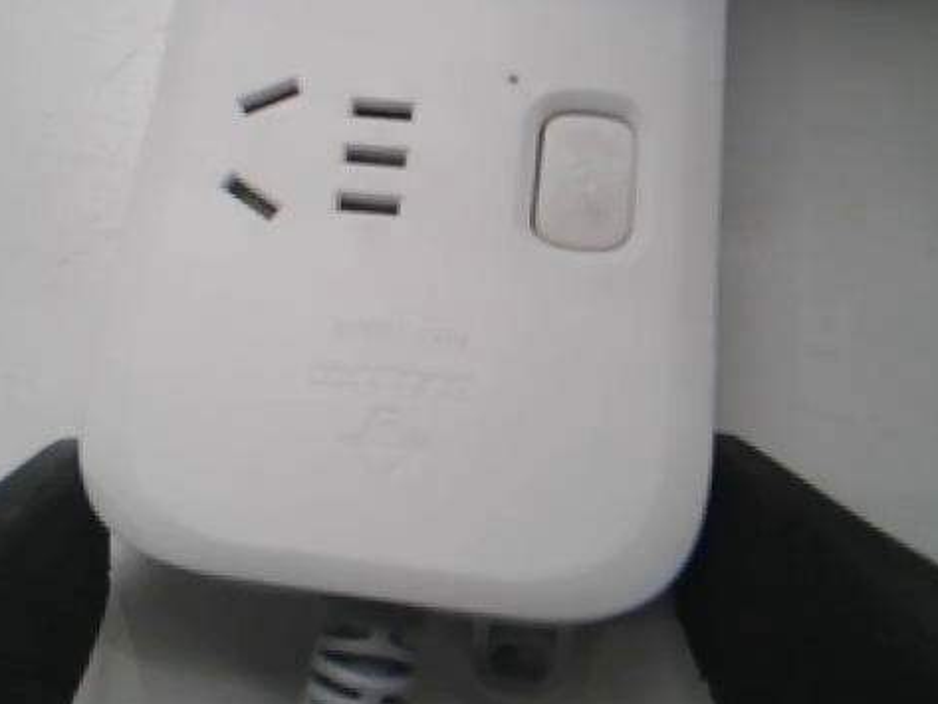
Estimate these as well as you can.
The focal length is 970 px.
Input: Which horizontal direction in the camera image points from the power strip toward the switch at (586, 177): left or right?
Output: Right.
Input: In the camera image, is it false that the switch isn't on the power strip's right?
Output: Yes.
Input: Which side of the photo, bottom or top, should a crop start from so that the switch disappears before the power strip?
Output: Top.
